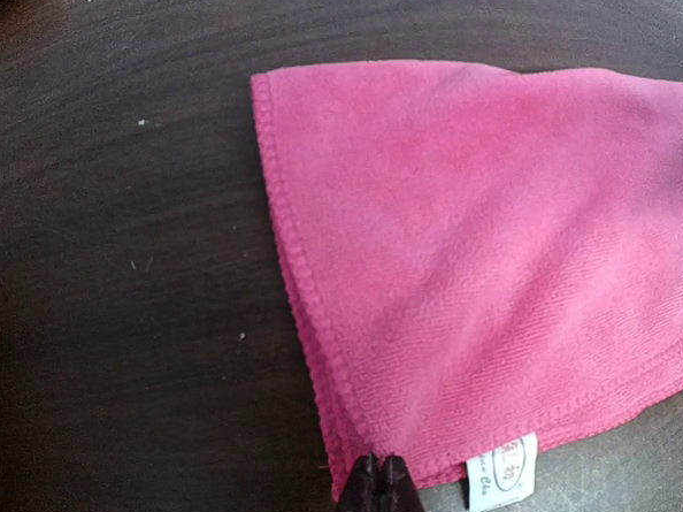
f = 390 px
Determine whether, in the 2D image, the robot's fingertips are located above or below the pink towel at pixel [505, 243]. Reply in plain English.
In the 2D image, the robot's fingertips are below the pink towel at pixel [505, 243].

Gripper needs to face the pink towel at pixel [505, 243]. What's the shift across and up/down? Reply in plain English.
You point straight at the pink towel after moving 0.040 m to the right and 0.046 m up.

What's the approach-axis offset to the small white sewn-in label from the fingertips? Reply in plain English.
Depth-wise, along the approach, the small white sewn-in label lies in front of the fingers by 0.008 m.

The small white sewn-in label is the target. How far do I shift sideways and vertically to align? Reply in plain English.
To aim the arm at the small white sewn-in label, jog it 0.038 m to the right and 0.014 m down.

